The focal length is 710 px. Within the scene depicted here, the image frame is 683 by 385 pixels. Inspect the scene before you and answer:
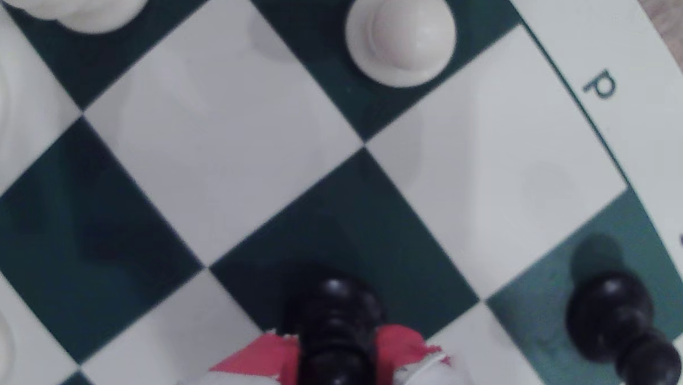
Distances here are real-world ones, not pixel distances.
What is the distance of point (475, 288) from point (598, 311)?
2.5 cm

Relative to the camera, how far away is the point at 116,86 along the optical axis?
12.4 cm

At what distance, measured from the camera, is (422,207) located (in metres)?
0.129

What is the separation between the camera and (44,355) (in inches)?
5.34

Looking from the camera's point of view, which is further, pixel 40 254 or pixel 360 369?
pixel 40 254

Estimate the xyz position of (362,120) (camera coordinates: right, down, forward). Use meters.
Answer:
(0.004, -0.013, 0.126)

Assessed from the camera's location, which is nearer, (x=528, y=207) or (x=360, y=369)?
(x=360, y=369)

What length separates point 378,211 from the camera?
129 millimetres

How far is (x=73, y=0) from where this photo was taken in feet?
0.319

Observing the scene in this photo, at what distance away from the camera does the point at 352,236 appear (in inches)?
5.12

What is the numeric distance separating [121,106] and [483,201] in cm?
6.9

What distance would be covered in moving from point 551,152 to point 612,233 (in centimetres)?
2.1

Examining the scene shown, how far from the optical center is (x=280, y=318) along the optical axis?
0.133 meters

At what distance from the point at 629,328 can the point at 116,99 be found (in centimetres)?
10.5

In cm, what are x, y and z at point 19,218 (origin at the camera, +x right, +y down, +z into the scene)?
(-6.5, 0.5, 13.0)

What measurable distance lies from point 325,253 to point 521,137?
4.2 centimetres

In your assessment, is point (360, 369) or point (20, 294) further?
point (20, 294)

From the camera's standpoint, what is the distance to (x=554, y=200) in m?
0.128

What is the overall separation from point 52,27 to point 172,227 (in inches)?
1.80

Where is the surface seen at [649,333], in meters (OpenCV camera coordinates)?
(0.055, 0.025, 0.112)

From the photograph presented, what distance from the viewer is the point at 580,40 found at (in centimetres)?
12.2
